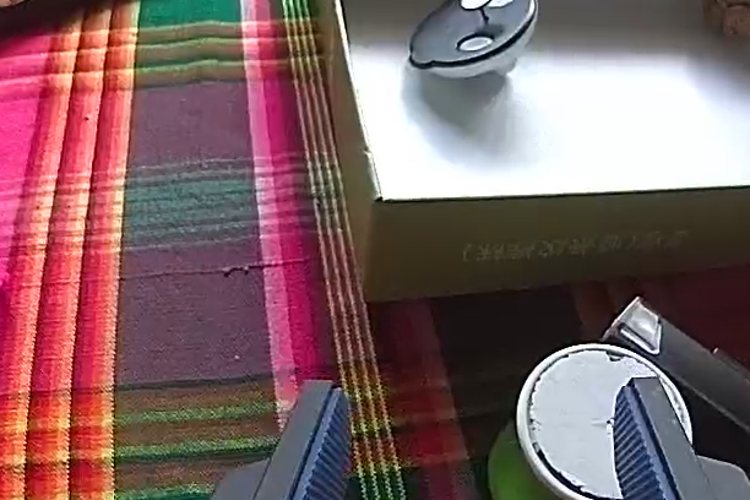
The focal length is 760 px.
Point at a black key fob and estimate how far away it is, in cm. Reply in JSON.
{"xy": [474, 31], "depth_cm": 23.2}
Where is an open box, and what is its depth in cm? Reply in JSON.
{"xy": [664, 221], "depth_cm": 18.3}
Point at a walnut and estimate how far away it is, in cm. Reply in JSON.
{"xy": [740, 0], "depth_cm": 27.8}
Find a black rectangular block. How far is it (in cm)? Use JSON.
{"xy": [738, 417], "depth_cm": 14.5}
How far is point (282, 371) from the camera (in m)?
0.164
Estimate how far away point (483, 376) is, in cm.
17.3
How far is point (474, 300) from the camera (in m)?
0.187
